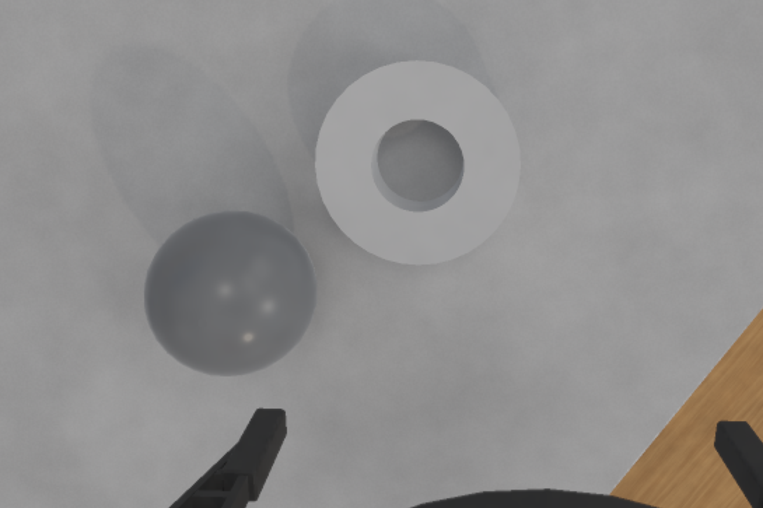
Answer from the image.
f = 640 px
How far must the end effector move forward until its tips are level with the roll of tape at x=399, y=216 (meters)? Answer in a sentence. The axial distance from the jaws to the roll of tape at x=399, y=216 is 0.087 meters.
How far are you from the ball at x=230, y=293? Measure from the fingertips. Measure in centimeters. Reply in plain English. Straight-line range from the fingertips to the ball at x=230, y=293: 9.4 centimeters.
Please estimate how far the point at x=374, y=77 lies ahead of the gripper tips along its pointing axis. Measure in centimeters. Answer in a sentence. Ignoring sideways offset, the point at x=374, y=77 is ahead of the fingertips along the approach axis by 8.9 centimeters.
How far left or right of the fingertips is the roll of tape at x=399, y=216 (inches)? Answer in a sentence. I need to move sideways to line up with the roll of tape at x=399, y=216, and the move is 1.2 inches left.
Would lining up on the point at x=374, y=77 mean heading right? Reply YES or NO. NO.
